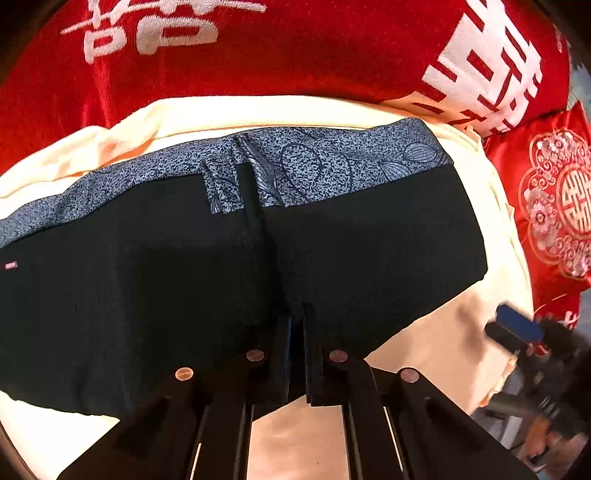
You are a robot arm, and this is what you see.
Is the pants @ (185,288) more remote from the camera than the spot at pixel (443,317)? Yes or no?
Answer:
no
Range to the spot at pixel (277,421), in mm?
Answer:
137
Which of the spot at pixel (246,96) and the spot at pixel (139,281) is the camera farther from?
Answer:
spot at pixel (246,96)
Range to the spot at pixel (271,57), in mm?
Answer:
141
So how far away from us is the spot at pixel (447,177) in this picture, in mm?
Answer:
163
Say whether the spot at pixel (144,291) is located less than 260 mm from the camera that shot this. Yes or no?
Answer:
yes
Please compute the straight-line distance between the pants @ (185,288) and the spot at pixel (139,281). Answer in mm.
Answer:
34
